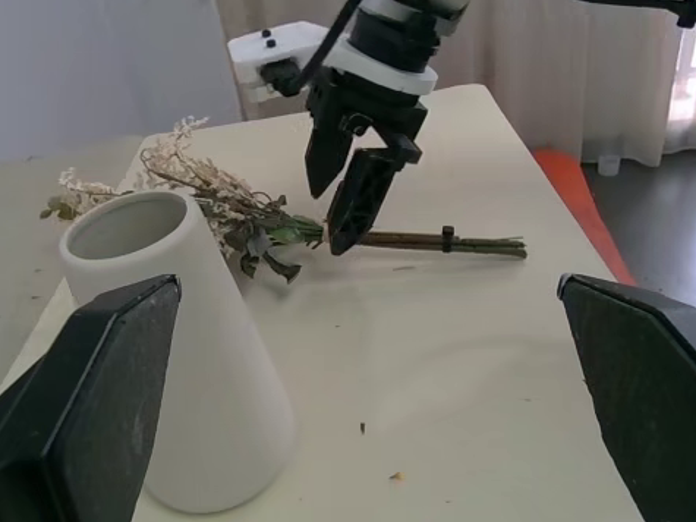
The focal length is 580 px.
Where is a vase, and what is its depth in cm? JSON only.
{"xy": [223, 440], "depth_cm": 25.4}
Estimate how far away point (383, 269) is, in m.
0.402
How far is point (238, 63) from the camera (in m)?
0.335
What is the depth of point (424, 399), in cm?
30.2
